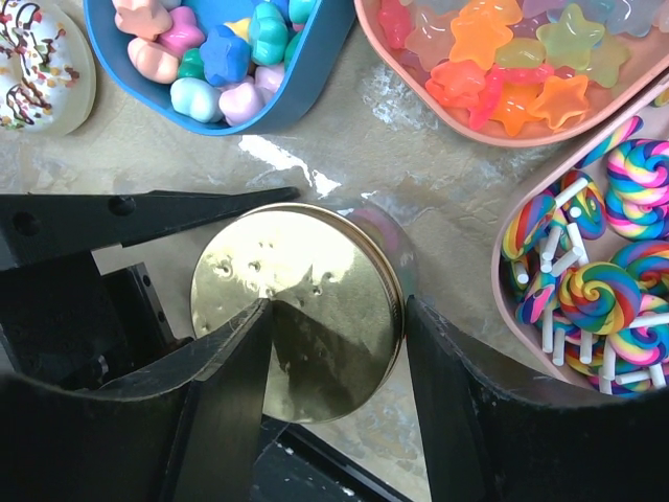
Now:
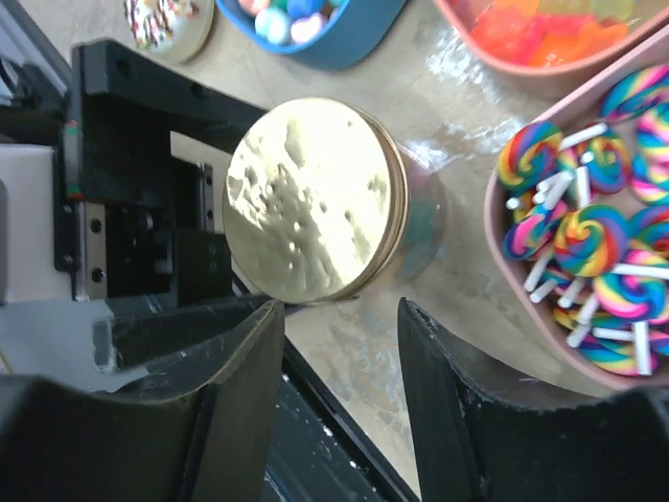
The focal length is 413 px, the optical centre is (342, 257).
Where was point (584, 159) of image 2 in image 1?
[572, 214]
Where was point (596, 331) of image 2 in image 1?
[619, 378]
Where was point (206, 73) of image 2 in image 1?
[104, 143]
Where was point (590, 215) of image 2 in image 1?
[595, 276]
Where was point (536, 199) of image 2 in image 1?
[543, 269]
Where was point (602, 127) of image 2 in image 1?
[584, 181]
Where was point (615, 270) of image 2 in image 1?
[630, 325]
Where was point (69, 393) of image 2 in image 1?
on the gripper
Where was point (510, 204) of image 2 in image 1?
[521, 279]
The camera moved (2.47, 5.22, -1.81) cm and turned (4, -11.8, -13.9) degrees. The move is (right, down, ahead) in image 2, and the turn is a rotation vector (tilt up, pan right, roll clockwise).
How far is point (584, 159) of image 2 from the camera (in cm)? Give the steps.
In image 1: (572, 214)
Lens distortion: small
With the camera's turn undone = (572, 214) rotated by (-4, 11.8, 13.9) degrees = (700, 315)
Parallax in y = 315 − 159 = 156 px
Pixels from centre = 315 − 257 = 58 px
Depth = (focal length × move down − pixels from centre × move ahead) / parallax = (413 × 5.22 − 58 × (-1.81)) / 156 = (2155.86 − (-104.98)) / 156 = 2260.84 / 156 = 14.5 cm
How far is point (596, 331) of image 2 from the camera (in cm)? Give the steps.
In image 1: (619, 378)
Lens distortion: small
With the camera's turn undone = (619, 378) rotated by (-4, 11.8, 13.9) degrees = (723, 524)
Parallax in y = 524 − 331 = 193 px
Pixels from centre = 524 − 257 = 267 px
Depth = (focal length × move down − pixels from centre × move ahead) / parallax = (413 × 5.22 − 267 × (-1.81)) / 193 = (2155.86 − (-483.27)) / 193 = 2639.13 / 193 = 13.7 cm
